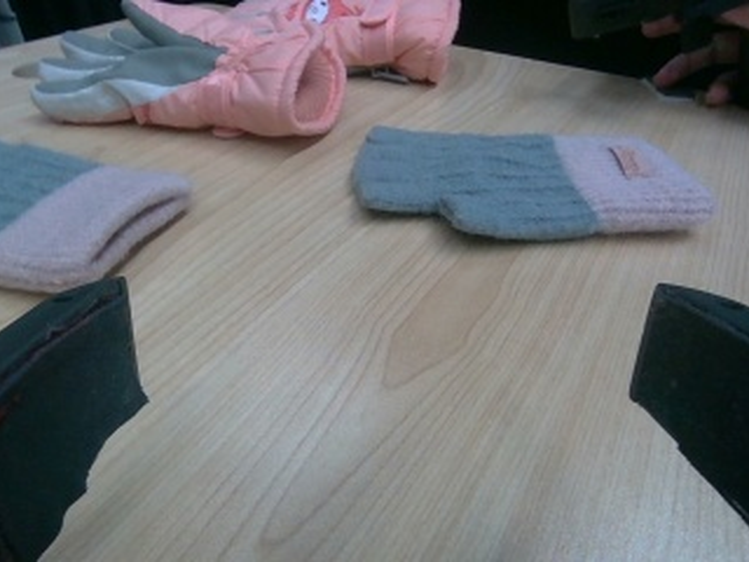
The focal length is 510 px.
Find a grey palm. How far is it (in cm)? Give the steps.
Pixel: (160, 71)
Edges: (41, 109), (177, 30)
Apparent span = sqrt((177 - 41)**2 + (109 - 30)**2) = 157 px
Physical span ~ 9.7 cm
Depth = focal length * physical span / apparent span = 510 * 9.7 / 157 = 31.5 cm
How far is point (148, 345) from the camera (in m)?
0.175
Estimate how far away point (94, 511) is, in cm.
12.9
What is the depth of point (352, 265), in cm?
20.9
